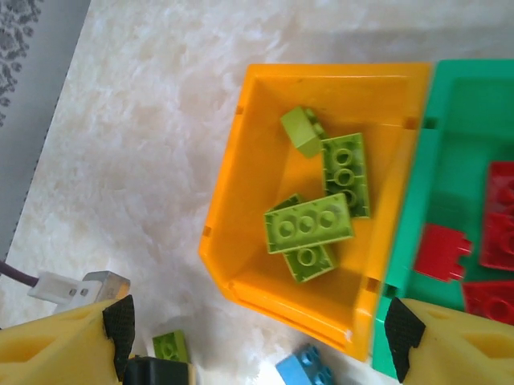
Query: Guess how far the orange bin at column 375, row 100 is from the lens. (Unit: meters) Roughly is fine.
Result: About 0.21 m
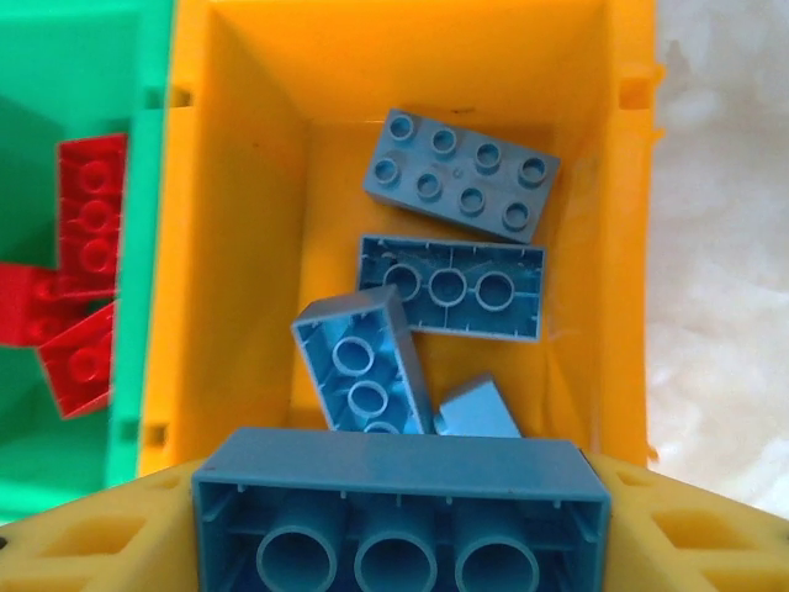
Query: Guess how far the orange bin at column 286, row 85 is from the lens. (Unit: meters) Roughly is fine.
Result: About 0.16 m
